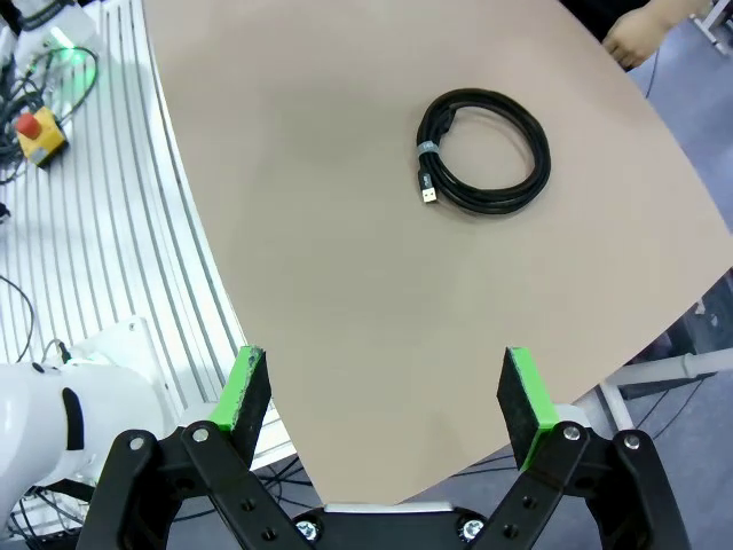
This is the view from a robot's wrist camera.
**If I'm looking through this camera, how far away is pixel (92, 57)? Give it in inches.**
About 25in.

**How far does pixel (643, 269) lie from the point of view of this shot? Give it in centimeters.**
About 39cm.

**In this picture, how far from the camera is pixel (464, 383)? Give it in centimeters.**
About 36cm.

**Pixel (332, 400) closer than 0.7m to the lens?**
Yes.

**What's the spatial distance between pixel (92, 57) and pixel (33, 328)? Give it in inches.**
About 22in.

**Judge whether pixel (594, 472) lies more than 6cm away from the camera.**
Yes.

